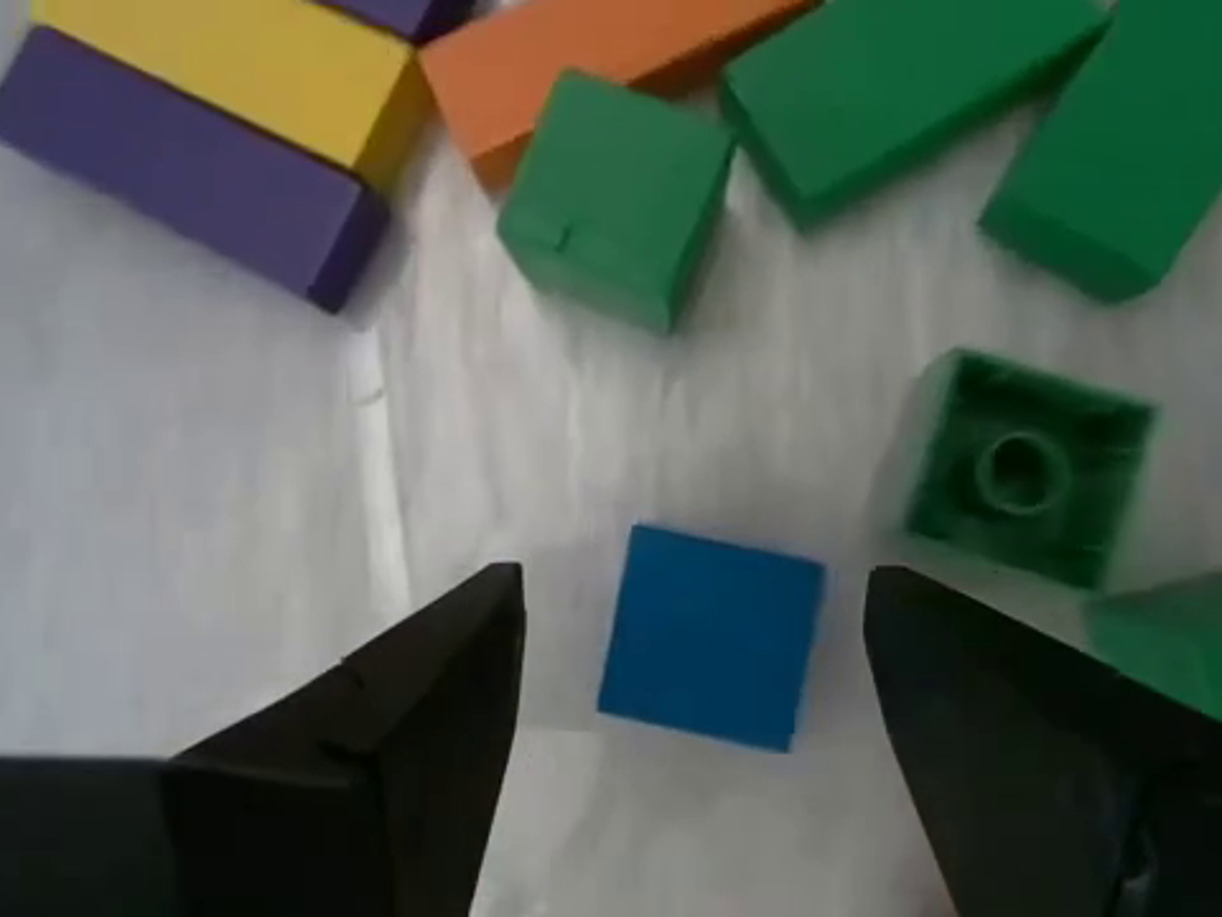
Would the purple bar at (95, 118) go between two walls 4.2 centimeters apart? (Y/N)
Y.
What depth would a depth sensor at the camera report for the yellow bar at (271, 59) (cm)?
15.2
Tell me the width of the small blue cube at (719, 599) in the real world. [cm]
2.9
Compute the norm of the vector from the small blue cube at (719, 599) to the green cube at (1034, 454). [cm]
5.5
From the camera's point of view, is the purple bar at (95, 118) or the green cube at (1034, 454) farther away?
purple bar
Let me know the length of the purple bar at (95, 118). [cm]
7.9
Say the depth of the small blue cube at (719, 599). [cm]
12.5
